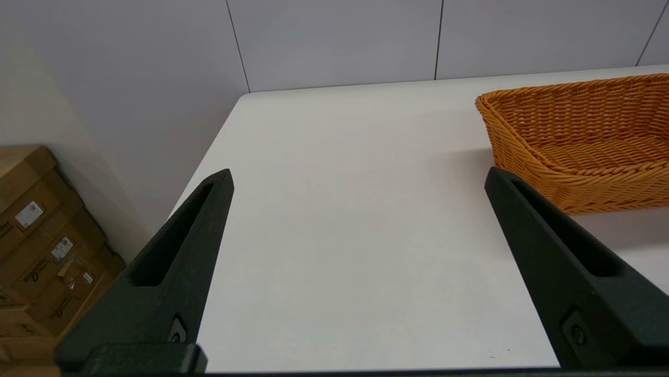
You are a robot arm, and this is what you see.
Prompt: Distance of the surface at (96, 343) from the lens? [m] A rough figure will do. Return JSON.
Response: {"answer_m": 0.06}

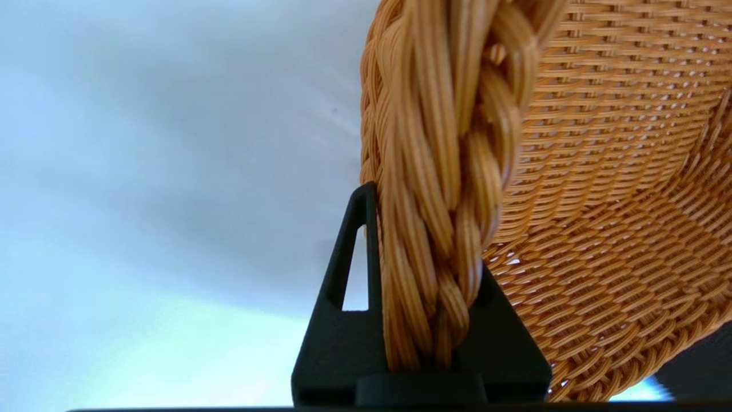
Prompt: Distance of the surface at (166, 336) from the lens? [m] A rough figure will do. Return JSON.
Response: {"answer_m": 0.20}

